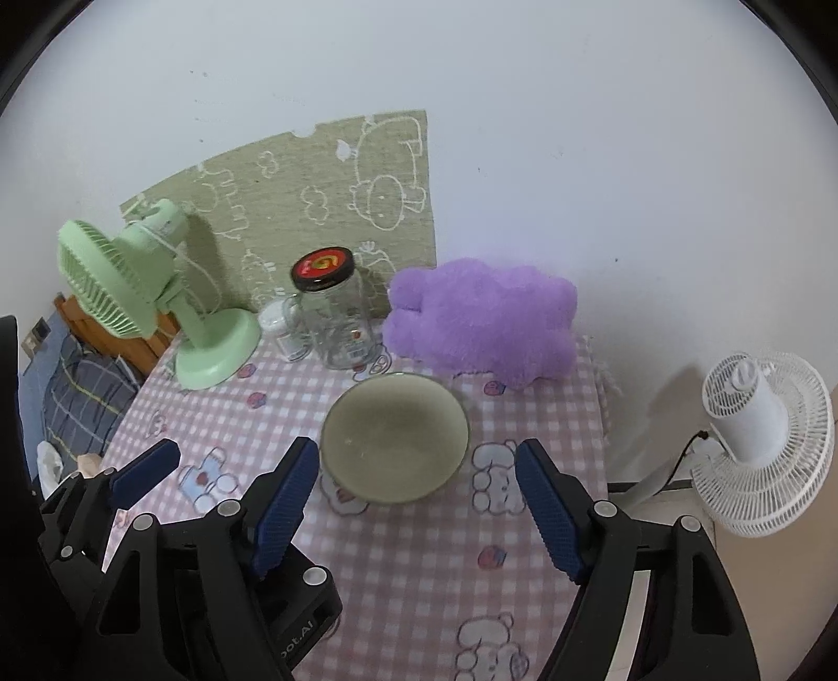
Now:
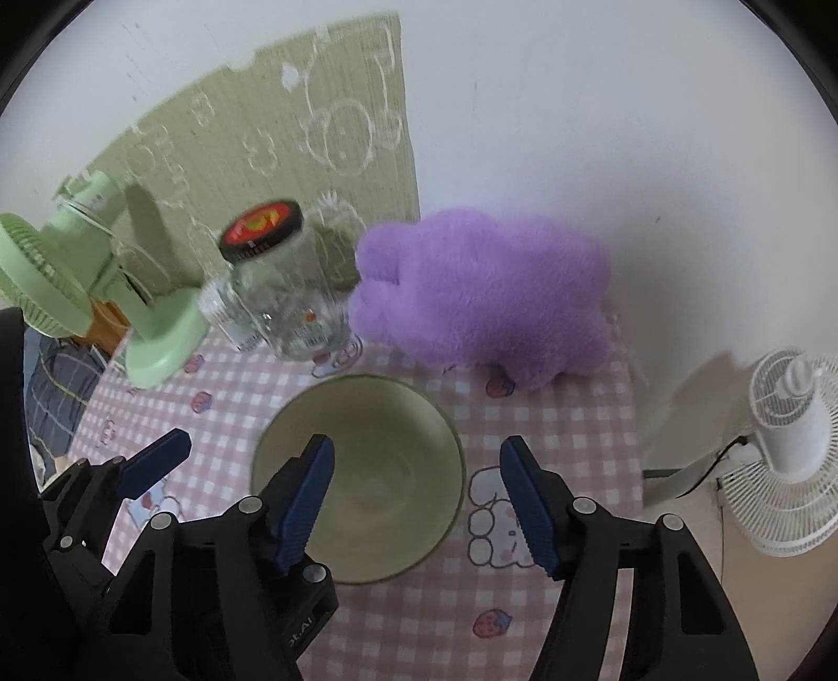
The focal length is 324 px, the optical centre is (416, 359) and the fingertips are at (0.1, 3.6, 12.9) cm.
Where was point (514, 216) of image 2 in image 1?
[506, 265]
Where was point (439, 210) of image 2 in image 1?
[452, 260]
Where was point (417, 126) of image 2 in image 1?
[437, 197]
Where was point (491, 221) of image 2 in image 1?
[489, 269]
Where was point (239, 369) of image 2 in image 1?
[289, 375]
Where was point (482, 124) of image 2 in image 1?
[483, 198]
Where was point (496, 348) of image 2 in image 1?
[491, 359]
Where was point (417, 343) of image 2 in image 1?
[435, 356]
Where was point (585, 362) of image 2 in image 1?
[557, 369]
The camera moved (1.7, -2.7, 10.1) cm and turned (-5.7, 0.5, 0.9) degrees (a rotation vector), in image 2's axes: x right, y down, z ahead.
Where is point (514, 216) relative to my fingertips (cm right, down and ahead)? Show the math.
Match in image 1: (506, 265)
Lens distortion: too large to triangulate
Depth by eye ≈ 25.9 cm
Right of the camera ≈ 8.7 cm
Down from the camera ≈ -12.8 cm
From the fingertips = (right, down, depth) - fingertips = (8.7, -12.8, 25.9) - (0.1, 3.6, 12.9) = (8.6, -16.4, 13.0) cm
Would closing now pinch that exact spot? no
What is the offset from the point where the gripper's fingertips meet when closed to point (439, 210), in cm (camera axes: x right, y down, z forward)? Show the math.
Match in image 1: (452, 260)
Lens distortion: too large to triangulate
Depth by eye ≈ 27.0 cm
Right of the camera ≈ 2.1 cm
Down from the camera ≈ -13.5 cm
From the fingertips = (right, down, depth) - fingertips = (2.1, -13.5, 27.0) - (0.1, 3.6, 12.9) = (2.0, -17.1, 14.1) cm
Would closing now pinch that exact spot? no
